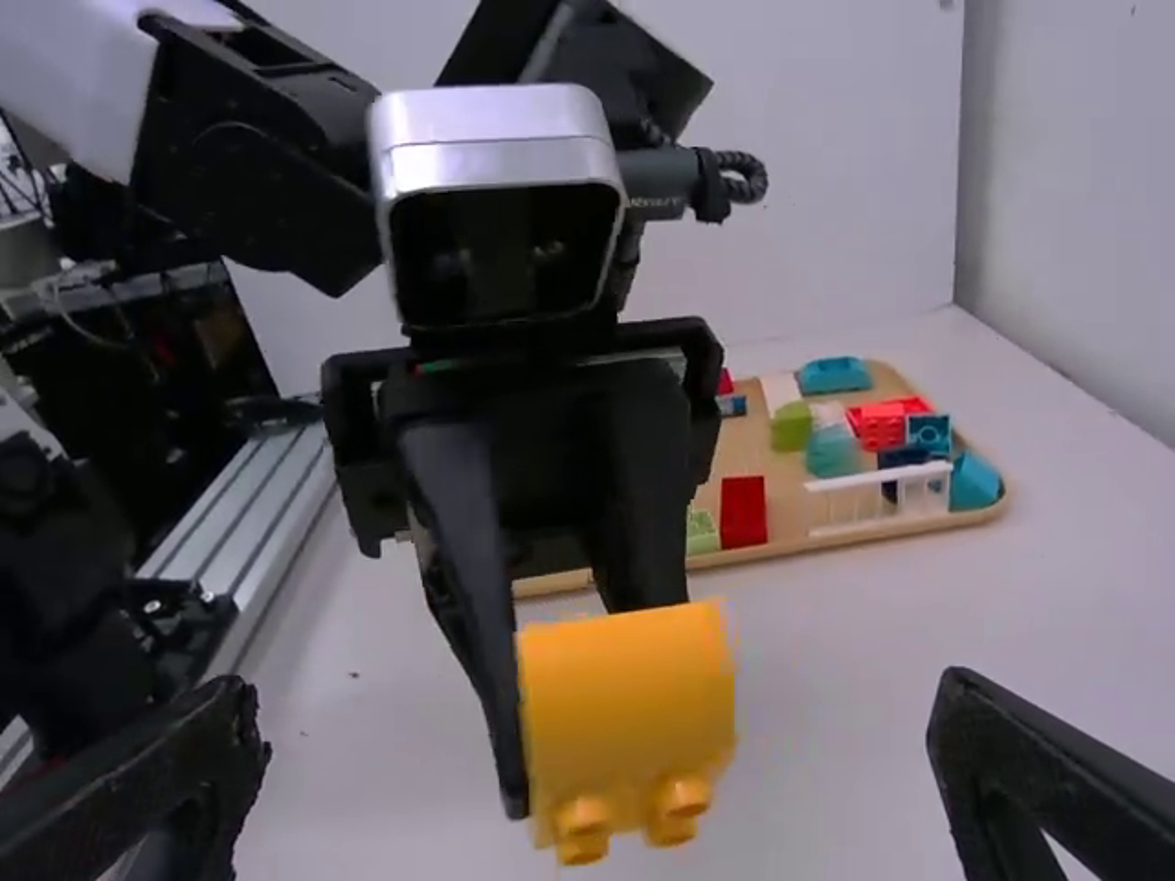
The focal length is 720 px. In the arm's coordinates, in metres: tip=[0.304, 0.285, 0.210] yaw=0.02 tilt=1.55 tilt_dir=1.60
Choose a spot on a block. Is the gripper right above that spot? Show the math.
Block: pixel (628, 707)
Going straight down, the gripper lands at: (615, 796)
Gap right in the image ≈ 0.004 m
Gap up in the image ≈ 0.008 m
Image right, in the arm's axes = (cos(yaw), sin(yaw)) = (cos(0.02), sin(0.02)) = (1.000, 0.020)
Image up, in the arm's axes = (-sin(yaw), cos(yaw)) = (-0.020, 1.000)
Move = gap right · image right + gap up · image up = 0.004 · (1.000, 0.020) + 0.008 · (-0.020, 1.000) = (0.004, 0.008) m
Goal = tip + move = (0.304, 0.285) + (0.004, 0.008) = (0.308, 0.293) m
Length of the move = √(0.004² + 0.008²) = 0.009 m
Lined up (within 0.02 m)? 0.009 < 0.02, so yes
